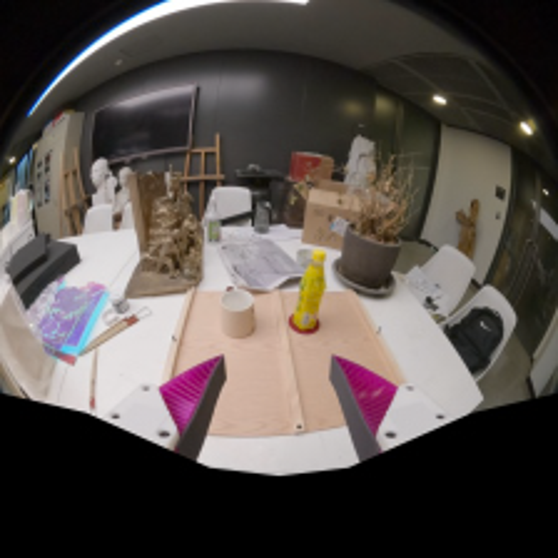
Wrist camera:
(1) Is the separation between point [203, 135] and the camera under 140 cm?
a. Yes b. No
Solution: b. No
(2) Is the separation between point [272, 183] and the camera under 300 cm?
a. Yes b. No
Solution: a. Yes
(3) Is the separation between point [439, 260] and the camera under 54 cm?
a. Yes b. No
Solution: b. No
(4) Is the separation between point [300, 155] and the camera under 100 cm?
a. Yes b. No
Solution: b. No
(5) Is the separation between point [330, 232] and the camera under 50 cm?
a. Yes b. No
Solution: b. No
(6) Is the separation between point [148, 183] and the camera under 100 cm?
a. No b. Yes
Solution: b. Yes
